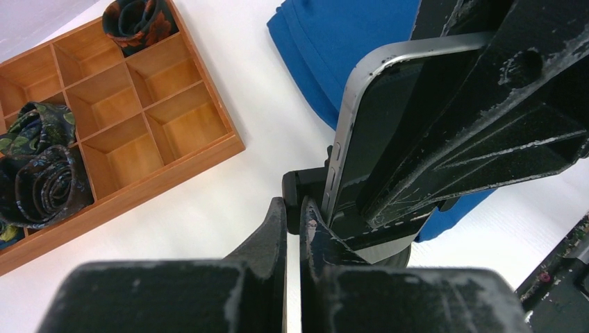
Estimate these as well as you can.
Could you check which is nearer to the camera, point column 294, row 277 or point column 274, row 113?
point column 294, row 277

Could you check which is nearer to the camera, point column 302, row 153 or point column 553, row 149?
point column 553, row 149

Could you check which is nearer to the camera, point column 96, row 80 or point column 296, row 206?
point column 296, row 206

